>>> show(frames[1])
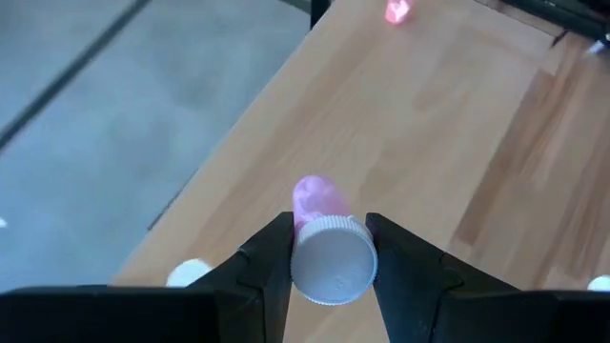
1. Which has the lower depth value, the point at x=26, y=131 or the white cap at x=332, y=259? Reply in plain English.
The white cap at x=332, y=259 is closest.
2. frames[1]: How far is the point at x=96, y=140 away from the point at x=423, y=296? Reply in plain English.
Looks like 159 centimeters.
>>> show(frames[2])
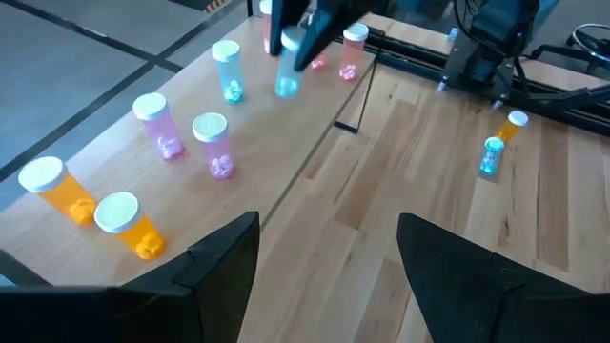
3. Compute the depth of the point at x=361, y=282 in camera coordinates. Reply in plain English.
It's about 38 centimeters away.
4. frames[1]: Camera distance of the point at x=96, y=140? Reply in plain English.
Around 134 centimeters.
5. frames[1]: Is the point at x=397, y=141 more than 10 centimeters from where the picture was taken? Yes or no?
yes
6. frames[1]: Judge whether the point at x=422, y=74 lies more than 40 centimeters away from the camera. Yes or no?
no
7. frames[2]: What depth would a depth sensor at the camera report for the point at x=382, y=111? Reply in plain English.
I'd estimate 56 centimeters.
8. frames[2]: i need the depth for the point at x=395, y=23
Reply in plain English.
About 73 centimeters.
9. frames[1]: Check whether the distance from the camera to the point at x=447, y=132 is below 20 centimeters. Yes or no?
no
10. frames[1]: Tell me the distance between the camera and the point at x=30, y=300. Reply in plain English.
That's 3 centimeters.
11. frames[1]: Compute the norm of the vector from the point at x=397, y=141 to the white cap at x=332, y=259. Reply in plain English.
Somewhere around 19 centimeters.
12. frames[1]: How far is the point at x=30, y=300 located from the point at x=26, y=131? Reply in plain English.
182 centimeters or so.
